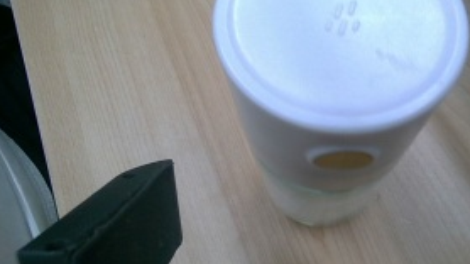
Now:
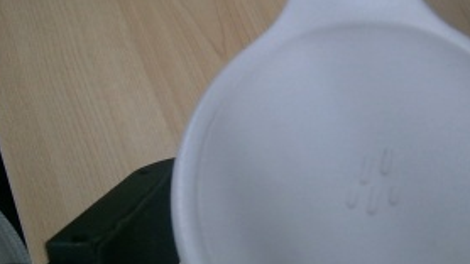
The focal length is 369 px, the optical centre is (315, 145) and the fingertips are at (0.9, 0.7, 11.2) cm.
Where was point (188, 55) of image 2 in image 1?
[202, 30]
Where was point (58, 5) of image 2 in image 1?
out of view
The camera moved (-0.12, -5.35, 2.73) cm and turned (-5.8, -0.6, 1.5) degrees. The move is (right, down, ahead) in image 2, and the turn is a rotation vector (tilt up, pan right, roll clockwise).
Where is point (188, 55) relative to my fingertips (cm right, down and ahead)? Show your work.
Same point in image 1: (202, 30)
Lens distortion: small
With the camera's turn undone = (202, 30) rotated by (5.8, 0.6, -1.5) degrees = (199, -9)
Disparity in y = -9 - 55 = -64 px
Pixels from centre = -9 - 145 = -154 px
Depth = (focal length * move down - pixels from centre * move ahead) / disparity = (369 * (-5.35) - (-154) * 2.73) / (-64) = (-1974.15 - (-420.42)) / (-64) = -1553.73 / (-64) = 24.3 cm
Right of the camera = (x - centre x) * depth / focal length = (188 - 315) * 24.3 / 369 = -8.4 cm
Down from the camera = (y - centre y) * depth / focal length = (55 - 145) * 24.3 / 369 = -5.9 cm
From the fingertips = (right, down, depth) - fingertips = (-8.4, -5.9, 24.3) - (0.9, 0.7, 11.2) = (-9.3, -6.6, 13.1) cm
Between the fingers? no
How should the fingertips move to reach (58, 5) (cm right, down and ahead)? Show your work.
Same point in image 1: out of view, so can't triangulate
Depth ≈ 25.2 cm
Right of the camera ≈ -17.8 cm
Down from the camera ≈ -9.6 cm
From the fingertips = (right, down, depth) - fingertips = (-17.8, -9.6, 25.2) - (0.9, 0.7, 11.2) = (-18.7, -10.3, 14.0) cm
Between the fingers? no
